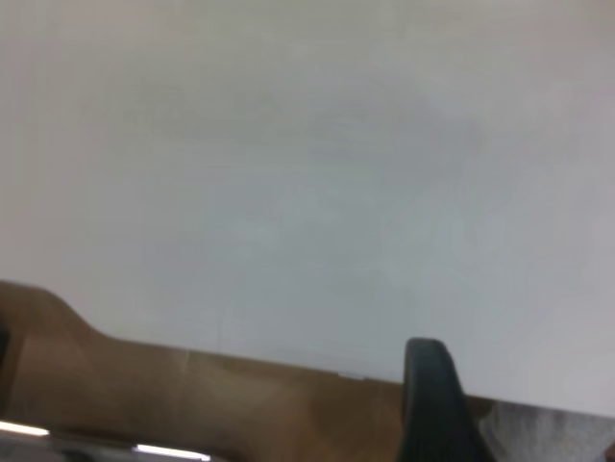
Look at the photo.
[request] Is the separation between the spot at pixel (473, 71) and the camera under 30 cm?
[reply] No
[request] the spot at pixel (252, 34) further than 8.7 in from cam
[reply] Yes
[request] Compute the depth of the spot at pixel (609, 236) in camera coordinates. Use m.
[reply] 0.419 m
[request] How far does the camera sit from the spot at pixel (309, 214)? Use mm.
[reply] 407 mm
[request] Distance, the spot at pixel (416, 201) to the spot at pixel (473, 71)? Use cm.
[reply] 11.1 cm
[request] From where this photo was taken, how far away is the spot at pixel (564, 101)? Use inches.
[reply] 17.3 in
